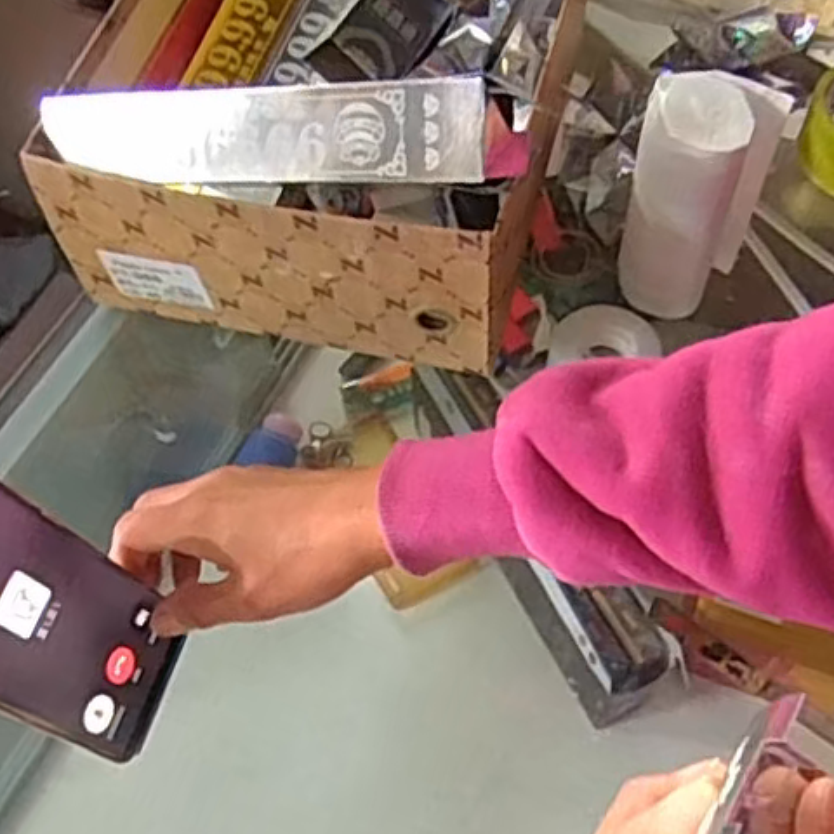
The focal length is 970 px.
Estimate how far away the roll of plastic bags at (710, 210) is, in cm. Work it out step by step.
Edge pixels: (730, 75), (643, 316)
Real size ≈ 13.6 cm
Apparent size = √((730 − 643)² + (316 − 75)²) = 256 px
Depth = focal length × real size / apparent size = 970 × 13.6 / 256 = 51.5 cm
